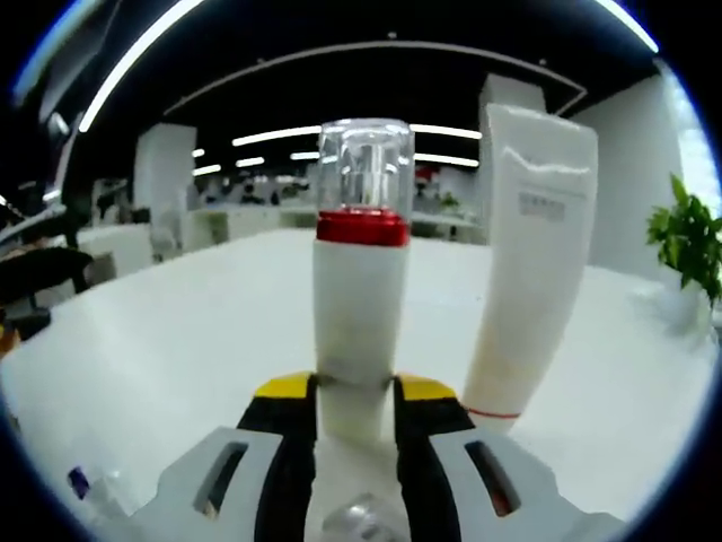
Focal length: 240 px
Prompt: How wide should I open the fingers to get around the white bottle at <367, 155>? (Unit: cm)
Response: 3.8

